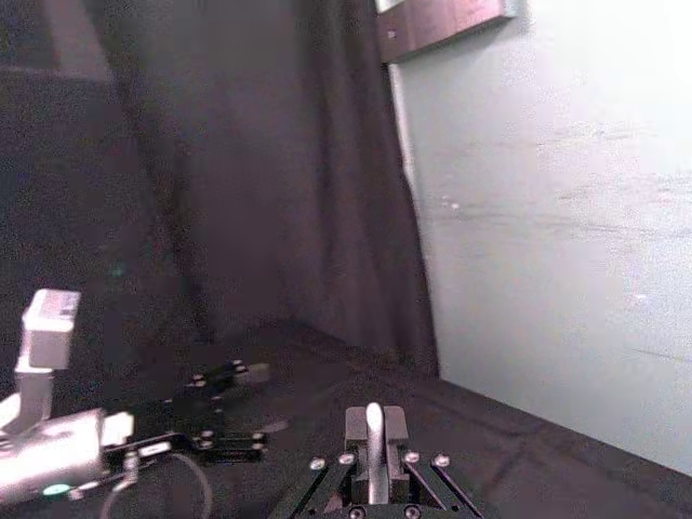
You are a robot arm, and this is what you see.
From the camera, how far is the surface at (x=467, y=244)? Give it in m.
0.863 m
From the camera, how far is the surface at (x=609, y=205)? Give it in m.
0.638 m
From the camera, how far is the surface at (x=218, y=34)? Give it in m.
0.761 m
